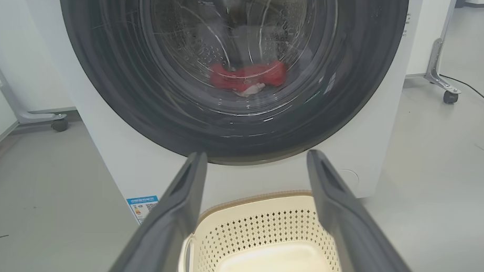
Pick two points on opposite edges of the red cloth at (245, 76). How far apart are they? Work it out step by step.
Physical span ≈ 14.9 cm
Opposite edges: (210, 78), (286, 75)
Span in the image = √((286 − 210)² + (78 − 75)²) = 76 px
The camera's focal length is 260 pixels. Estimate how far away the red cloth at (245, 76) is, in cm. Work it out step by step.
Distance = focal length × physical span ÷ span in the image = 260 × 14.9 ÷ 76 = 51.0 cm
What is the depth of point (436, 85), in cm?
112.9
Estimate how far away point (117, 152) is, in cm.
45.4
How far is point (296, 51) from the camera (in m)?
0.464
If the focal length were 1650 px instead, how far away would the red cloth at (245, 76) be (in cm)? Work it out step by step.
Distance = focal length × physical span ÷ span in the image = 1650 × 14.9 ÷ 76 = 323.5 cm
